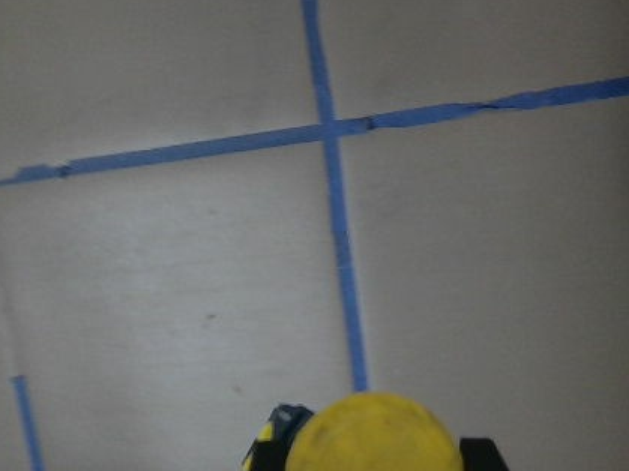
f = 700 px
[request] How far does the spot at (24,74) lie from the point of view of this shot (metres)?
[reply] 0.455 metres
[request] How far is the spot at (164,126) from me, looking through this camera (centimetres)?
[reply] 44.0 centimetres
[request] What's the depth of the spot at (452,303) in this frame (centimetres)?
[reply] 42.2 centimetres
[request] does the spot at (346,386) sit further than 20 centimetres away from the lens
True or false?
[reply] true
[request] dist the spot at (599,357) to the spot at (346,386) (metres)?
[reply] 0.154 metres
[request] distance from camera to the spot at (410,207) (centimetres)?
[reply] 41.6 centimetres
